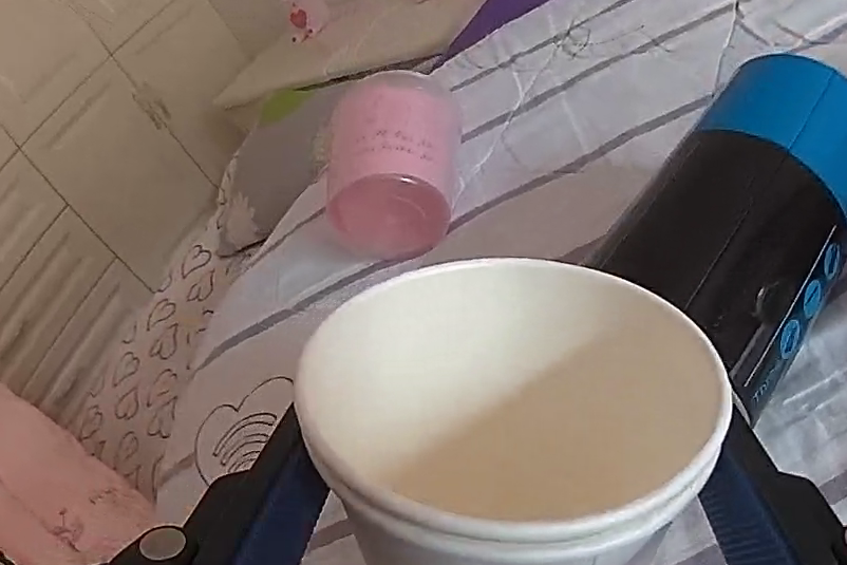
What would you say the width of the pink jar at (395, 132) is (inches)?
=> Roughly 2.3 in
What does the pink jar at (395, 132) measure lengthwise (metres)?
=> Roughly 0.089 m
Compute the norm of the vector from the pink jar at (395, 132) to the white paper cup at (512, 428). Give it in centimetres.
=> Roughly 19.9 cm
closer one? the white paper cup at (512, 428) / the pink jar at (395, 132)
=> The white paper cup
